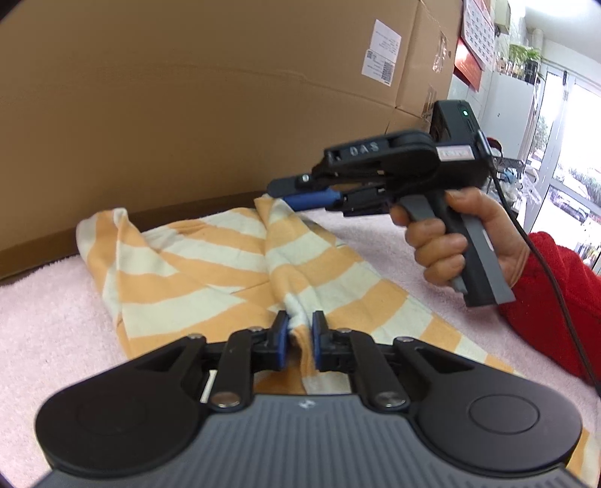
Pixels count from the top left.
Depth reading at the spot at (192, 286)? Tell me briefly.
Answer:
I'd say 173mm.
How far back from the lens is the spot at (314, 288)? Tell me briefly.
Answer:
About 200mm.
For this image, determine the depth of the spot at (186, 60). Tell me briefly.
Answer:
Close to 174mm.
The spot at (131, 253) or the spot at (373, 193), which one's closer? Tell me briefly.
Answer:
Should be the spot at (131, 253).
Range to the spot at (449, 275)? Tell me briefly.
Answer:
I'd estimate 194mm.
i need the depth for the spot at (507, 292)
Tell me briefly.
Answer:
Close to 169mm.
